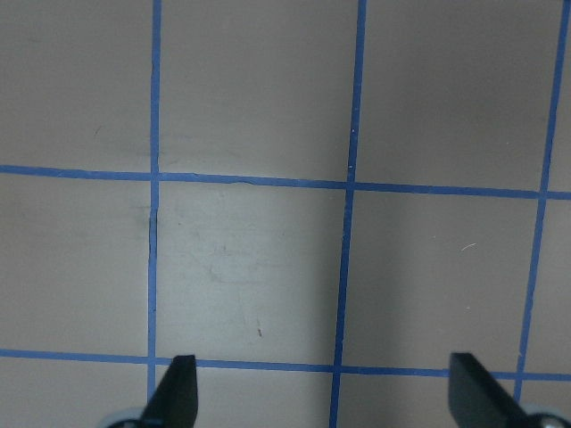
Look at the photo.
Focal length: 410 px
- camera range to the surface at (257, 321): 52.7 cm
- camera proximity the surface at (159, 390) vs the surface at (221, 310): The surface at (159, 390)
- camera-to-surface at (351, 105) distance: 49.7 cm
- the surface at (350, 206) camera depth: 51.1 cm
- distance from camera to the surface at (401, 260): 52.0 cm
- camera depth of the surface at (257, 408): 54.1 cm
- the surface at (257, 408) / the surface at (159, 390) distance: 46.8 cm
